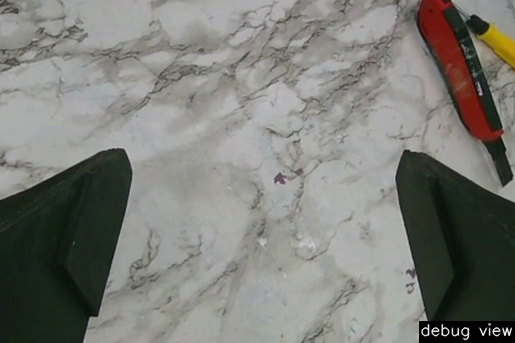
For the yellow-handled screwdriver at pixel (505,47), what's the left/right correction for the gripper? Right by 22.9 centimetres
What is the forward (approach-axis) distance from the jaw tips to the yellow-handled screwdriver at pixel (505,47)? Approx. 27.1 centimetres
